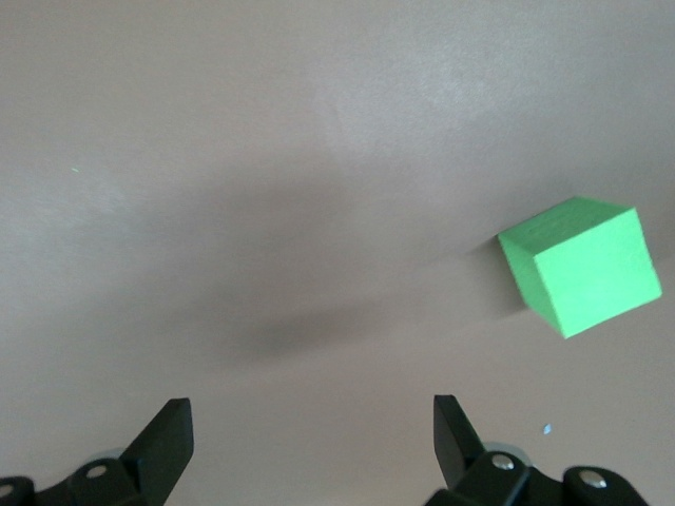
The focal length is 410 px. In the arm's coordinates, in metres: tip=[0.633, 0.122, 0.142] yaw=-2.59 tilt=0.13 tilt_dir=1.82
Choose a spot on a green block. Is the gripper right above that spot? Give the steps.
Green block: at (580, 260)
Where the gripper would land: (330, 289)
Error right in the image ≈ 0.151 m
Error up in the image ≈ 0.035 m
Image right, in the arm's axes = (cos(yaw), sin(yaw)) = (cos(-2.59), sin(-2.59)) = (-0.852, -0.524)
Image up, in the arm's axes = (-sin(yaw), cos(yaw)) = (0.524, -0.852)
Move = error right × image right + error up × image up = 0.151 × (-0.852, -0.524) + 0.035 × (0.524, -0.852) = (-0.110, -0.109) m
New position = tip + move = (0.633, 0.122) + (-0.110, -0.109) = (0.523, 0.013) m
Length of the move = √((-0.110)² + (-0.109)²) = 0.155 m
Lined up (within 0.02 m)? 0.155 ≥ 0.02, so no
